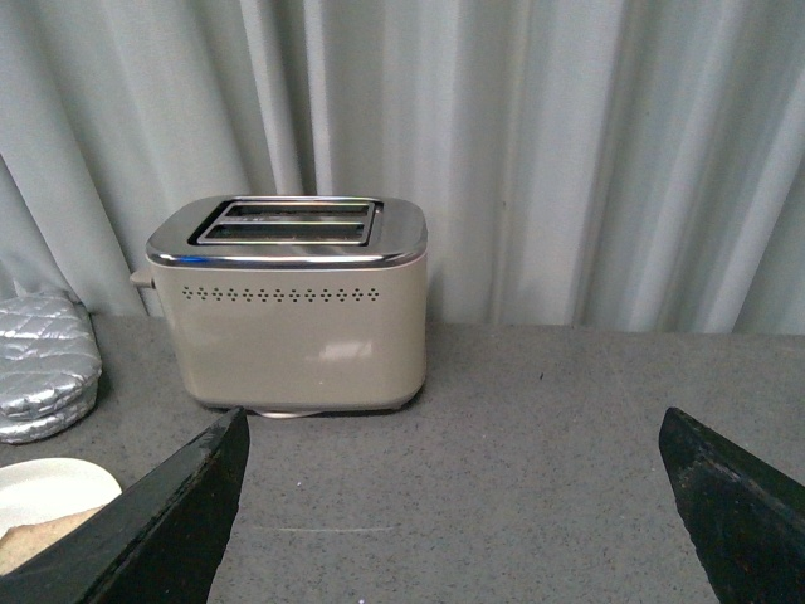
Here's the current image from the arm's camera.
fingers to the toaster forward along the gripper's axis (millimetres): 302
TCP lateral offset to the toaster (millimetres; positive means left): 102
